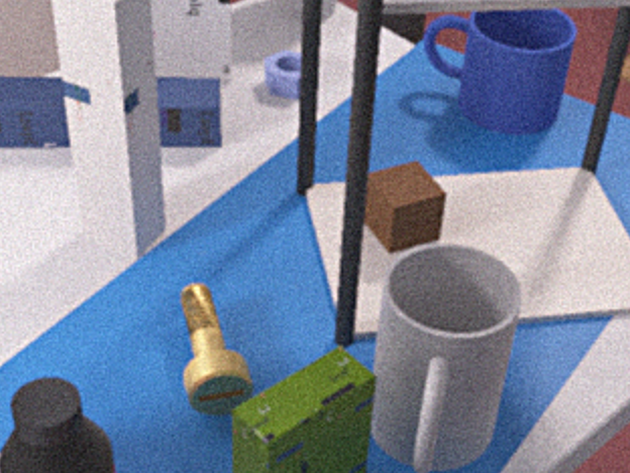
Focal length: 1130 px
the box @ (112, 104)/the spot at pixel (47, 453) closer to camera - The spot at pixel (47, 453)
depth reading for the block @ (404, 207) - 75.1 centimetres
camera range to the spot at pixel (57, 85) - 85.9 centimetres
measured distance the box @ (112, 104) to the block @ (404, 207) - 19.9 centimetres
distance from camera to the spot at pixel (267, 320) - 72.6 centimetres
foreground pick, the spot at pixel (101, 312) vs the spot at pixel (578, 91) - The spot at pixel (101, 312)
more remote of the spot at pixel (580, 81) and the spot at pixel (332, 288) - The spot at pixel (580, 81)
estimated 3D distance, the spot at pixel (578, 91) to the spot at pixel (47, 453) - 229.4 centimetres
